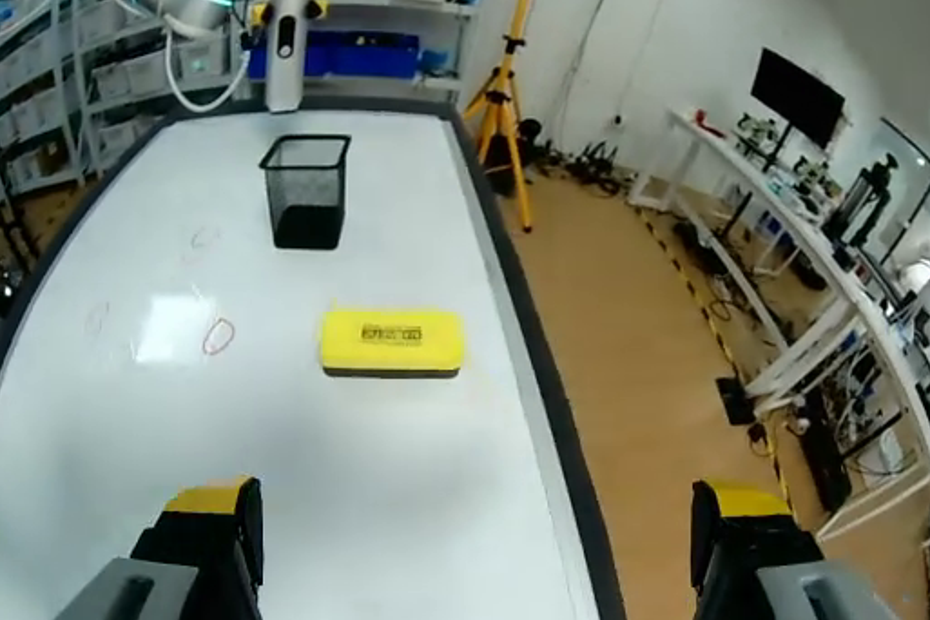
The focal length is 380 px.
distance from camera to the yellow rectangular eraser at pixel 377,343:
11 inches
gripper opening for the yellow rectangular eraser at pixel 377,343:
2 inches
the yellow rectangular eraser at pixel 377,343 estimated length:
4 inches
